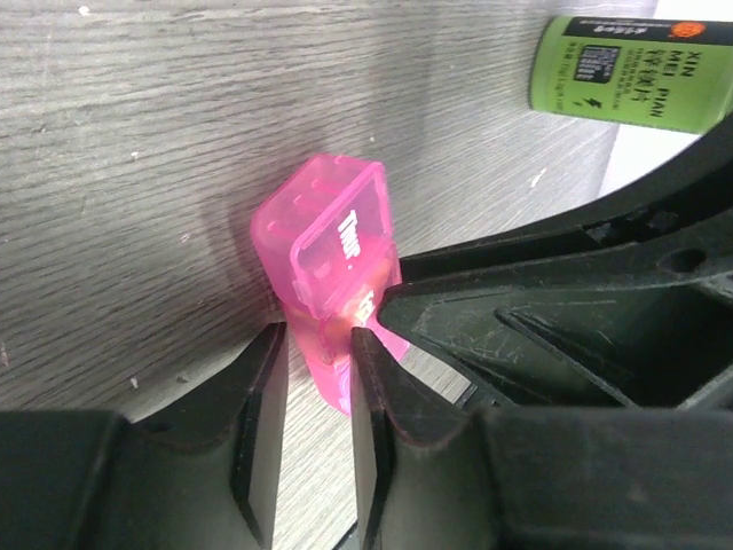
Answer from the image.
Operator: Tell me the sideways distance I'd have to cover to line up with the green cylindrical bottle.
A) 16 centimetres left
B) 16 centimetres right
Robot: B
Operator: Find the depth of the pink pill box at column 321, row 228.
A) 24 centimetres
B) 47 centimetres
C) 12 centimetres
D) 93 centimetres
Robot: C
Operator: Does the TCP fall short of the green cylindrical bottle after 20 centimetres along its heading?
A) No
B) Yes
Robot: A
